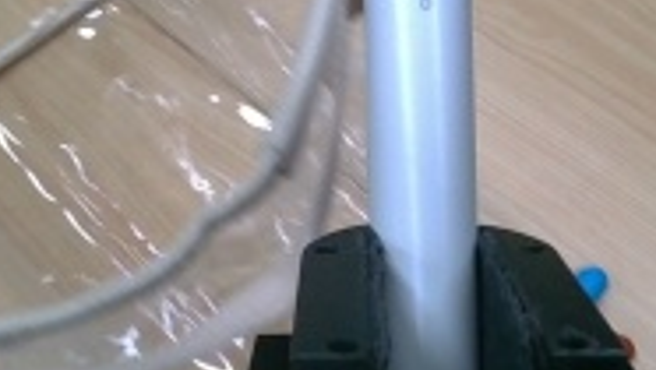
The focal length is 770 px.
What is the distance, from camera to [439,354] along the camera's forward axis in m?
0.10

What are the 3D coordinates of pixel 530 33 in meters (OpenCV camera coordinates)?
(0.109, -0.081, 0.413)

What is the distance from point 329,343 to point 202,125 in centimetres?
32.8

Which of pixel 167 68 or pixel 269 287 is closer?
pixel 269 287

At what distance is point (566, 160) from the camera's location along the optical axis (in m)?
0.37

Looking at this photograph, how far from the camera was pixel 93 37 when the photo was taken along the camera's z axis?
0.43 metres

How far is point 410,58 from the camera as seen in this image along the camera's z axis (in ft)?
0.39

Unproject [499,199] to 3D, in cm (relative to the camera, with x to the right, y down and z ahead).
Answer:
(8.2, 0.7, 36.3)

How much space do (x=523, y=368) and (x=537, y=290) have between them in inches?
0.45

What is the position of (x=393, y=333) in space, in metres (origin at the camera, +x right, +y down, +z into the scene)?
(0.009, 0.021, 0.107)

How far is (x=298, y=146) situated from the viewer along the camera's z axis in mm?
386

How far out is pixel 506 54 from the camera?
407 millimetres

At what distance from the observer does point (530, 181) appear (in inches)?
14.45

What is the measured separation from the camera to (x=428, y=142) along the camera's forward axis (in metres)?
0.12

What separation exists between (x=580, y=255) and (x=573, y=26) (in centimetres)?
13.7

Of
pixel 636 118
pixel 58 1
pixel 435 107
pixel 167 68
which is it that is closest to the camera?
pixel 435 107

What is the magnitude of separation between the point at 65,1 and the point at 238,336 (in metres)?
0.23

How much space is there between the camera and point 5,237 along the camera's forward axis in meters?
0.37

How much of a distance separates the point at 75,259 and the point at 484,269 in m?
0.29

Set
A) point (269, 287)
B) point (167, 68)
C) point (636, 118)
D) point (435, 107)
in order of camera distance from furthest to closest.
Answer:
1. point (167, 68)
2. point (636, 118)
3. point (269, 287)
4. point (435, 107)

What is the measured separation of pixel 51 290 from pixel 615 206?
26.6 centimetres

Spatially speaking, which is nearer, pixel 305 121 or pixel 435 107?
pixel 435 107
